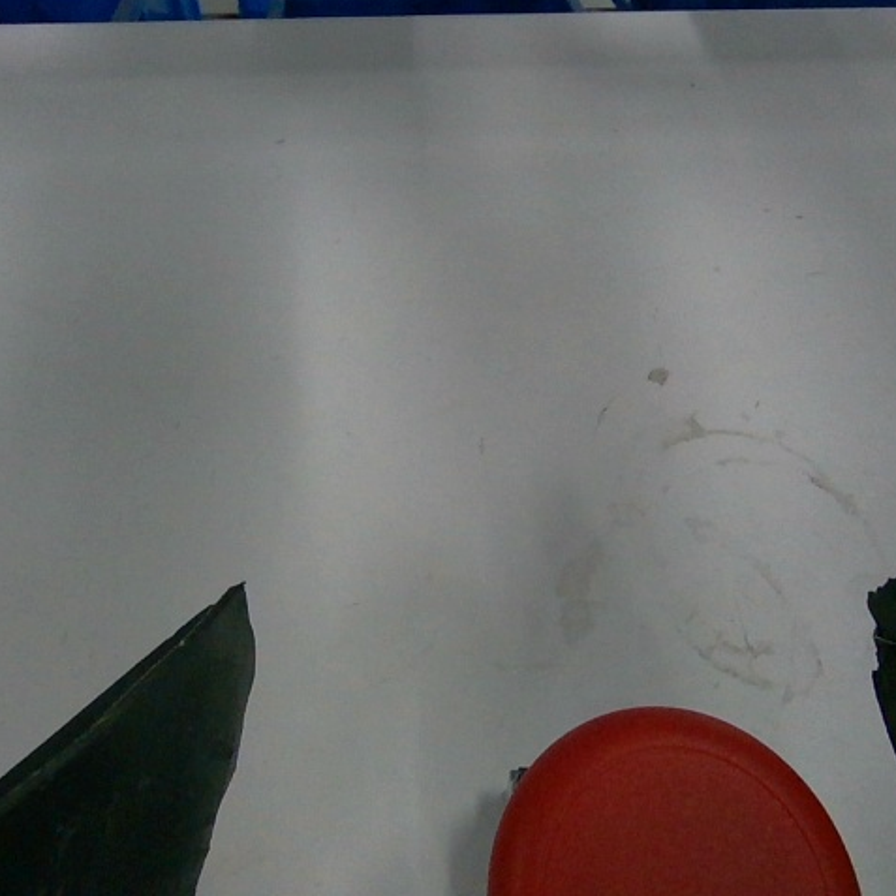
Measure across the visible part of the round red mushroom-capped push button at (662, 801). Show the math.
True span: about 3.5 cm
Endpoints: (509, 801), (818, 801)
Apparent span = 818 - 509 = 309 px
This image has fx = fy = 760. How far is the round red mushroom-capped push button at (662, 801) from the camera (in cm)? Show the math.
Depth = focal length * true span / apparent span = 760 * 3.5 / 309 = 8.6 cm
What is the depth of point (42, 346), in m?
0.195
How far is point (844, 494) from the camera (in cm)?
18.5
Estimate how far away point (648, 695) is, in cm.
15.8
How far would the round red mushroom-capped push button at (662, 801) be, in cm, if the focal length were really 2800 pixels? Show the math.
Depth = focal length * true span / apparent span = 2800 * 3.5 / 309 = 31.7 cm
